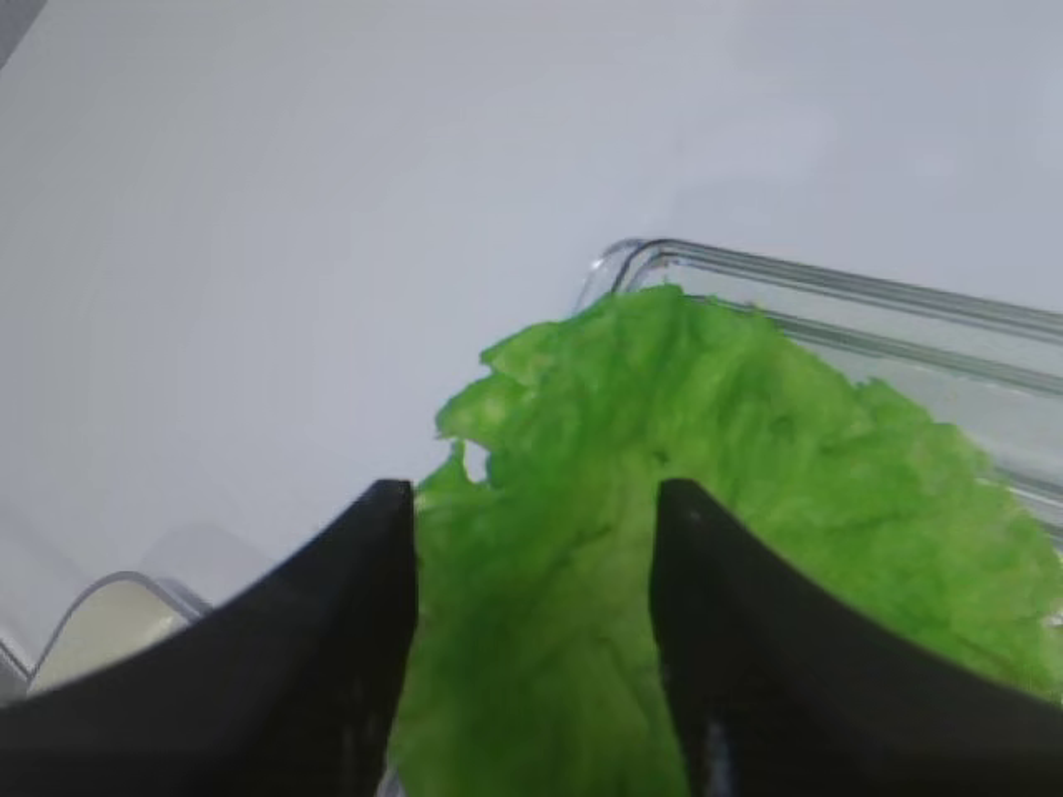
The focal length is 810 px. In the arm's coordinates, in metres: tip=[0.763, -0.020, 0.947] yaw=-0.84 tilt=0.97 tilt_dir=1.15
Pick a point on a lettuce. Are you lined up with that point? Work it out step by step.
Lettuce: pixel (533, 696)
Where the gripper would land if lowered vertically: (647, 595)
Error right in the picture ≈ -0.017 m
Error up in the picture ≈ -0.018 m
Picture right, in the arm's axes = (cos(yaw), sin(yaw)) = (cos(-0.84), sin(-0.84)) = (0.667, -0.745)
Picture up, in the arm's axes = (-sin(yaw), cos(yaw)) = (0.745, 0.667)
Move = error right × picture right + error up × picture up = -0.017 × (0.667, -0.745) + (-0.018) × (0.745, 0.667) = (-0.025, 0.001) m
Goal = tip + move = (0.763, -0.020) + (-0.025, 0.001) = (0.738, -0.019) m
Length of the move = √((-0.025)² + 0.001²) = 0.025 m
Lined up (within 0.02 m)? 0.025 ≥ 0.02, so no
